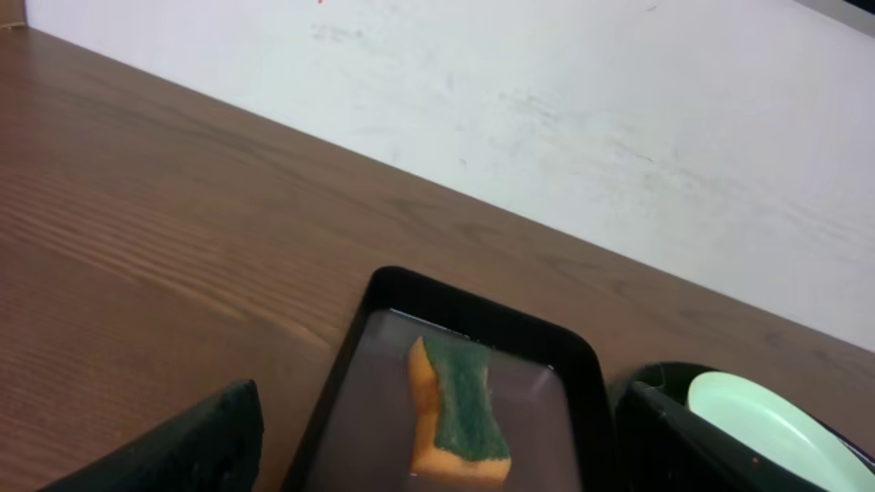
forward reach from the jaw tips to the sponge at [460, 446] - 0.104 m
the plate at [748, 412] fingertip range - 0.450 m
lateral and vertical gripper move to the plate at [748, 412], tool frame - 0.291 m right; 0.251 m down
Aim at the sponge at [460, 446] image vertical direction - down
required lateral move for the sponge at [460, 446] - right
